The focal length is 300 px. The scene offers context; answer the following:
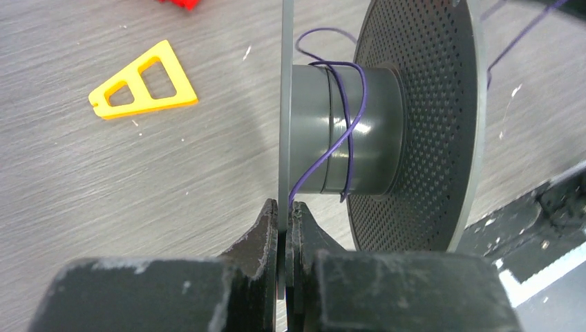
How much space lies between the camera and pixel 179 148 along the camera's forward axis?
1.328ft

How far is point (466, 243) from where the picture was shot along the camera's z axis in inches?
17.23

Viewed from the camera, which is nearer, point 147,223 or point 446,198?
point 446,198

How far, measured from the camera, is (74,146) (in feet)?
1.268

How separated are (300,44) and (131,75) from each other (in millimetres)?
244

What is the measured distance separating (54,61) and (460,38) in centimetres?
49.1

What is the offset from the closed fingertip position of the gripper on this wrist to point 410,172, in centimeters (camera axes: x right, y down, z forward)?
(6.4, -1.5, 0.6)

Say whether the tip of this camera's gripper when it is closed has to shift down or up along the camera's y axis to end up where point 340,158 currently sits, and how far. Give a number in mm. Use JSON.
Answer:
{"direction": "up", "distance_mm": 23}

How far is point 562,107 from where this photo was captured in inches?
19.85

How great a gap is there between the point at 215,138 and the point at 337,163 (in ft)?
0.919

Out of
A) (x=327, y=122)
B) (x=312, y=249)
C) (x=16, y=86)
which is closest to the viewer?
(x=312, y=249)

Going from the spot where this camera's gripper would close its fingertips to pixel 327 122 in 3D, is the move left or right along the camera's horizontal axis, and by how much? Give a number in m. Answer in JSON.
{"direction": "right", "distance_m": 0.022}

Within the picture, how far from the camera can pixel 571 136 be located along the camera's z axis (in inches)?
19.55

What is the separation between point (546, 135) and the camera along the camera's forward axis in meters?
0.490

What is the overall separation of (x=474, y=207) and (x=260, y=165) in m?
0.329

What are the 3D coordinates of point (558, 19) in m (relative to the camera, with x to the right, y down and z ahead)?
(0.482, -0.267, 0.537)

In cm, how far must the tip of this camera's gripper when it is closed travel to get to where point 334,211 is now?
28.0

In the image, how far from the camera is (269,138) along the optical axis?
42.4cm

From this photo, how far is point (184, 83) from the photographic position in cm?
40.5

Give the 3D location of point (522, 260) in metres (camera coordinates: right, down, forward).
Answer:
(0.344, 0.140, 0.442)

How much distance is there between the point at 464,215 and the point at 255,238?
3.29 inches

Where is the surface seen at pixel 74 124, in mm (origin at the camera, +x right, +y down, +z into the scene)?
(-290, -56, 391)

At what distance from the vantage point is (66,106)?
0.393 m

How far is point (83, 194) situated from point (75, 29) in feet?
0.761

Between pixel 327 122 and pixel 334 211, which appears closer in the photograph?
pixel 327 122

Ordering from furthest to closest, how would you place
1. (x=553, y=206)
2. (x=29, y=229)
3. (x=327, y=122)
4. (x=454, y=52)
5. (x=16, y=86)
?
(x=553, y=206), (x=16, y=86), (x=29, y=229), (x=327, y=122), (x=454, y=52)

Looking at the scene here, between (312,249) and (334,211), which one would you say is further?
(334,211)
